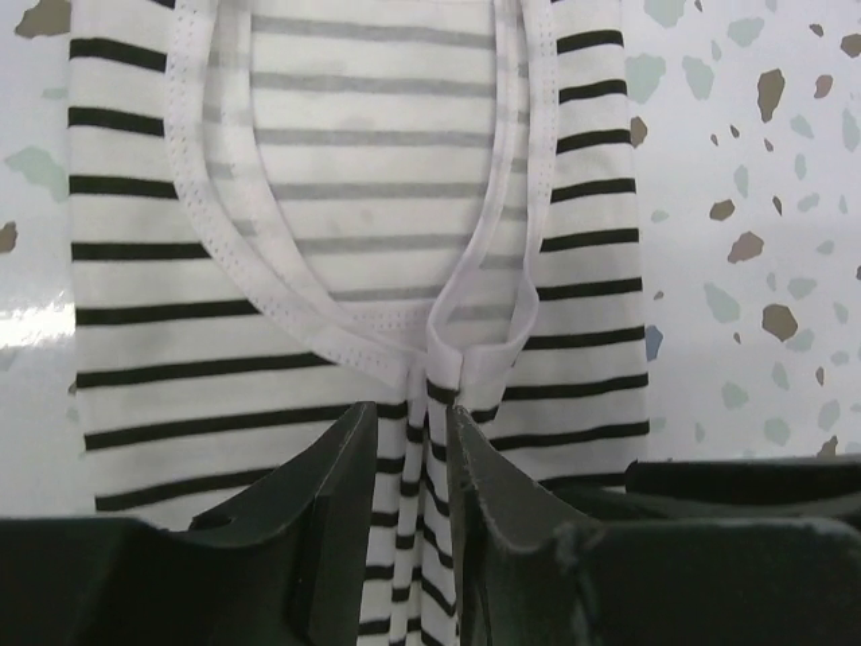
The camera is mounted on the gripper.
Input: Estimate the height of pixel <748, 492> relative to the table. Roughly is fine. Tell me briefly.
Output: Measured up from the table, pixel <748, 492> is at 7 centimetres.
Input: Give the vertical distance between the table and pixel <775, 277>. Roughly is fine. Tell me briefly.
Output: Pixel <775, 277> is 0 centimetres above the table.
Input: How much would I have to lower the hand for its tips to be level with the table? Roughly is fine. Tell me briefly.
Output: To bring its tips level with the table, the hand must descend 4 centimetres.
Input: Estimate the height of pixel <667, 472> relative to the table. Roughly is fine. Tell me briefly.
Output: Measured up from the table, pixel <667, 472> is at 4 centimetres.
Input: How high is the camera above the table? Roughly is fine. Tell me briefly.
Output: The lens's height over the table is 18 centimetres.
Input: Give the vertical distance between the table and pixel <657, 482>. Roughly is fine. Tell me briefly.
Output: Measured up from the table, pixel <657, 482> is at 4 centimetres.
